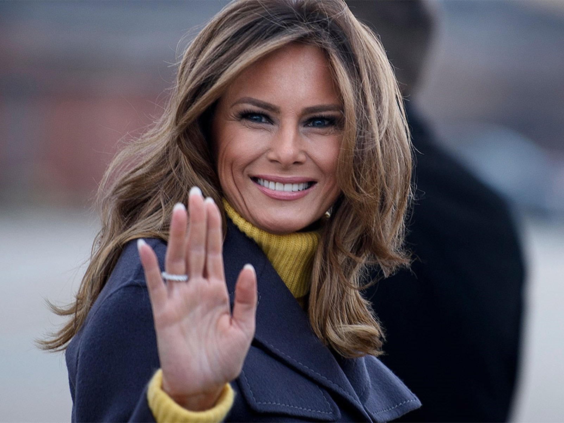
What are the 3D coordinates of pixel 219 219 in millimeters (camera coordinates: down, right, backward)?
(15, -118, -3339)

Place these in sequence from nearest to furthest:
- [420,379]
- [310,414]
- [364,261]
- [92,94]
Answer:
1. [310,414]
2. [364,261]
3. [420,379]
4. [92,94]

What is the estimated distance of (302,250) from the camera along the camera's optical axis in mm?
4551

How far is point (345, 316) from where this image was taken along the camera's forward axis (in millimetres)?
4619

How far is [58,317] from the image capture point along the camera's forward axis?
15.1 metres

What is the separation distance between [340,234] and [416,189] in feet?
5.78

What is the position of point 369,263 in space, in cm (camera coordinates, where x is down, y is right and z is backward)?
(15, 25, -504)

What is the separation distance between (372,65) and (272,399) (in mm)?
1121

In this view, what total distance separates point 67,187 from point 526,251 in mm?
31813

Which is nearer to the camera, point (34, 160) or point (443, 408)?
point (443, 408)

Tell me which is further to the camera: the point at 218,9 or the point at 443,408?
the point at 443,408

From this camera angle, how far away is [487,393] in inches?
252

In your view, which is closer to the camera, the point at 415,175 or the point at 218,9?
the point at 218,9

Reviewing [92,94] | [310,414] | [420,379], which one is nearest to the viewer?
[310,414]

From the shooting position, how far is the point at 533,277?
2525 cm

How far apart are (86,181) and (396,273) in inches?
1281

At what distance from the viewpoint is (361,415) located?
4.34 meters

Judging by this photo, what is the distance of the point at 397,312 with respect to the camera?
20.4 ft

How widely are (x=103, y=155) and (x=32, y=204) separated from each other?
2.48 m

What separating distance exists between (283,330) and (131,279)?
1.91 feet

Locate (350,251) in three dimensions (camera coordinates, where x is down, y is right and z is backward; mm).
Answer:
(107, 184, -4752)

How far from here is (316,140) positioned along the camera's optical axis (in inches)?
174

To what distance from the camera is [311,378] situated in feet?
13.8
